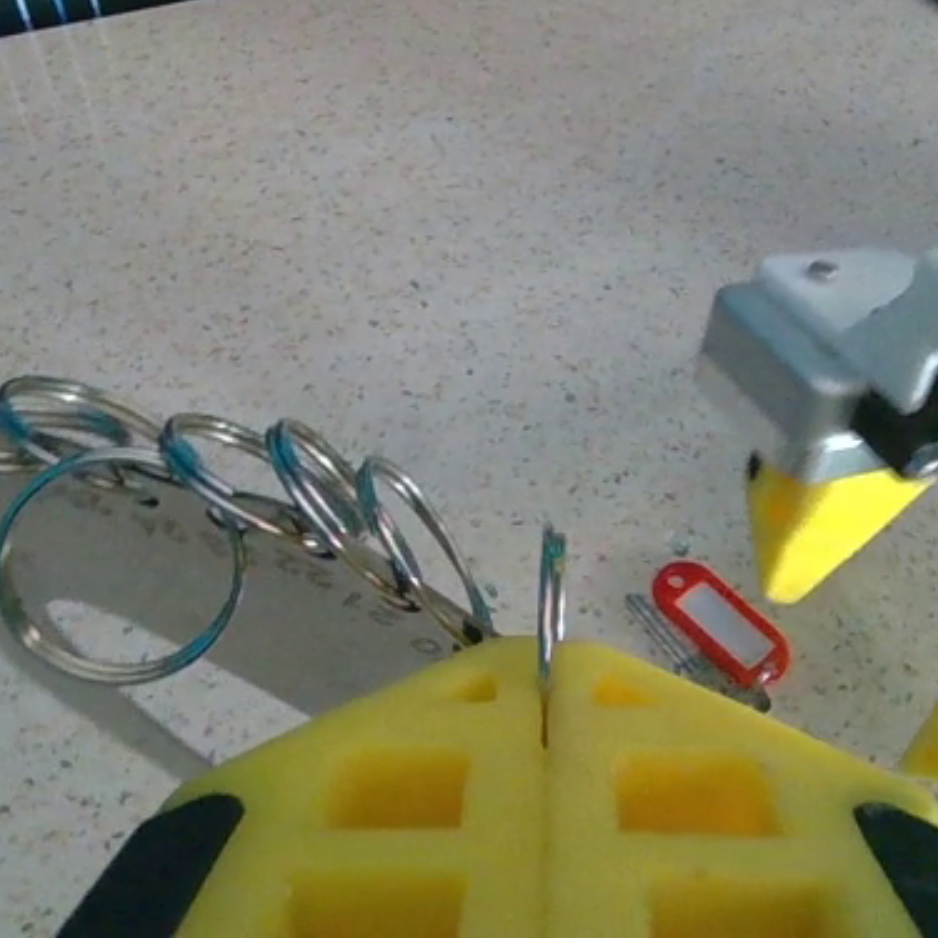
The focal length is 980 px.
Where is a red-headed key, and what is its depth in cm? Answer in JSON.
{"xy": [696, 601], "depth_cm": 30.7}
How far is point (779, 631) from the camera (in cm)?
30.3
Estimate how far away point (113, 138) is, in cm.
45.7
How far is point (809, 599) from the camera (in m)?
0.31
